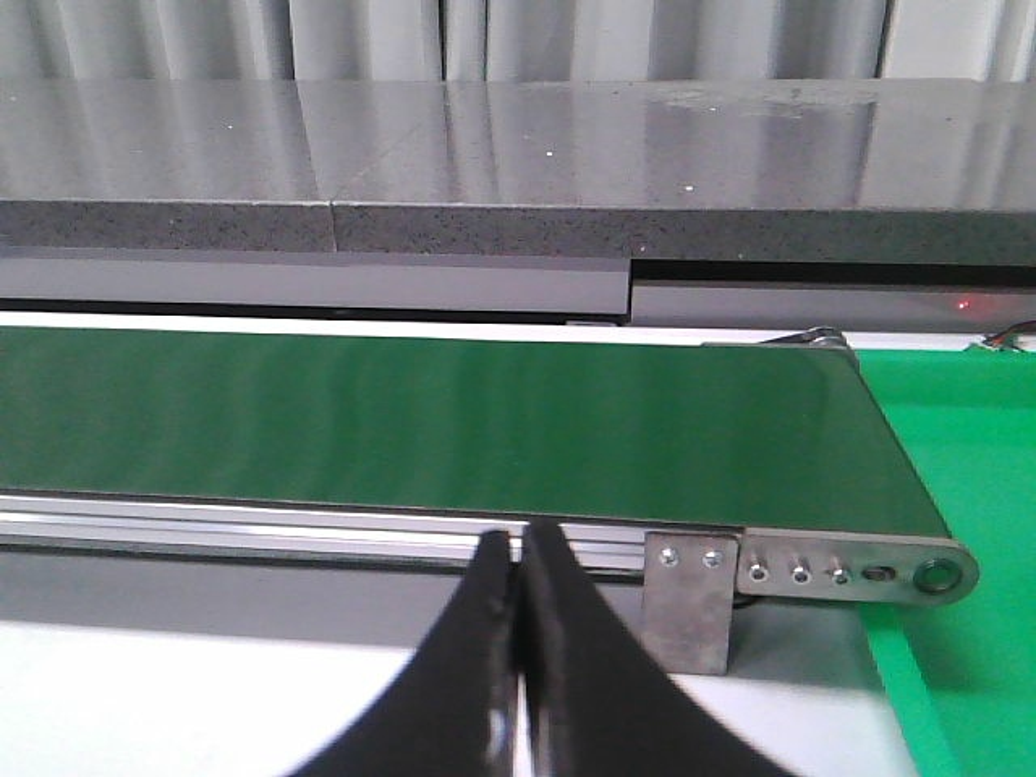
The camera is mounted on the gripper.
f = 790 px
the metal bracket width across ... 1.3 inches
